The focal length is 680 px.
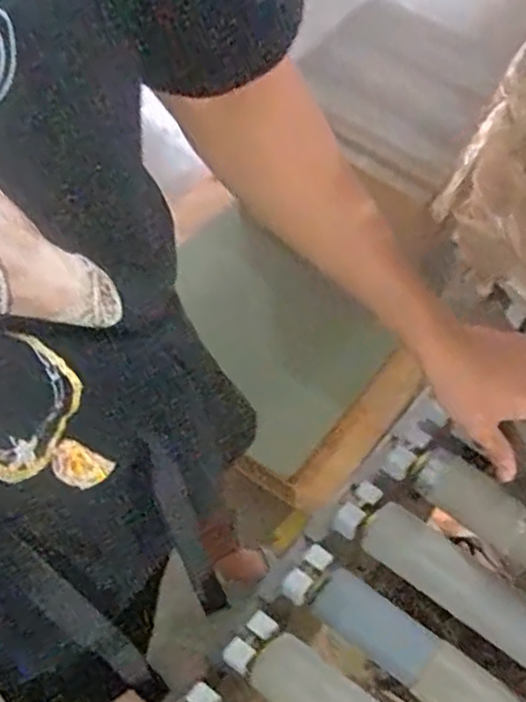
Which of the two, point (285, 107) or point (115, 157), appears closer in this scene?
point (115, 157)

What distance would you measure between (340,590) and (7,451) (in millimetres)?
306

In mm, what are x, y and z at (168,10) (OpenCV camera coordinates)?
(-50, -190, 446)

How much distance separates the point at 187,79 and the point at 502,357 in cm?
31.7

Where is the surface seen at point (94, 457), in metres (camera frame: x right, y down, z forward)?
(-0.100, 0.067, 0.418)

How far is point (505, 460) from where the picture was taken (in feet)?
1.887

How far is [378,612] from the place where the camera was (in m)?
0.526

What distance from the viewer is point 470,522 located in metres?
0.587

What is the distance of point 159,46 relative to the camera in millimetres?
455

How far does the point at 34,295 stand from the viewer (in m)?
0.348

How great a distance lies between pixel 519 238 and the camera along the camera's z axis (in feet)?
1.919

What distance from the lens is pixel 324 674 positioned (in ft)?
1.627

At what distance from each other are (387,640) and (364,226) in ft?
1.074

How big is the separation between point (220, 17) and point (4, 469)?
0.291 m

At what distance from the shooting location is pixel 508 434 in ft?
1.847

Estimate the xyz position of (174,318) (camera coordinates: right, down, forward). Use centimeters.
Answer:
(-5.9, -1.9, 49.8)

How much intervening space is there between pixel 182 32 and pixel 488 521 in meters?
0.435

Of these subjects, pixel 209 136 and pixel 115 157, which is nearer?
pixel 115 157

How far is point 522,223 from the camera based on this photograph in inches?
22.78

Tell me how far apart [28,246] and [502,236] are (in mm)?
418
